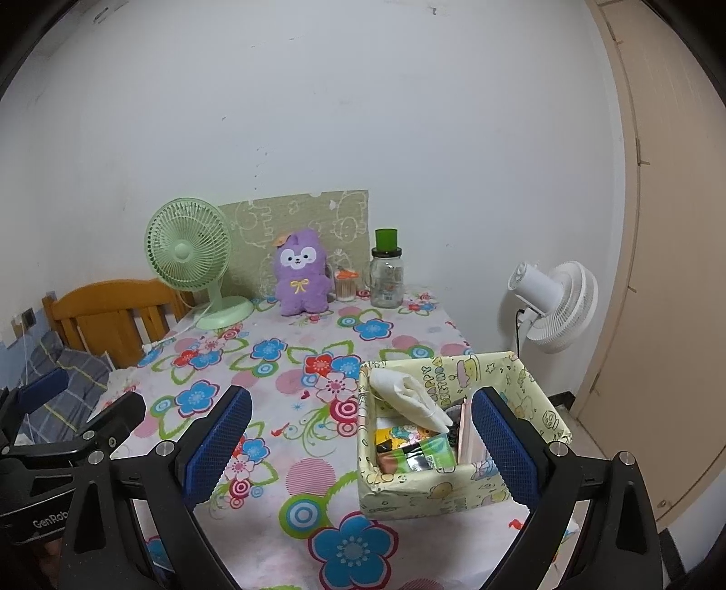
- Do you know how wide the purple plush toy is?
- 5.0 inches
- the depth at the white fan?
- 25.4 inches
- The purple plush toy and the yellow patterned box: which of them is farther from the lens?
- the purple plush toy
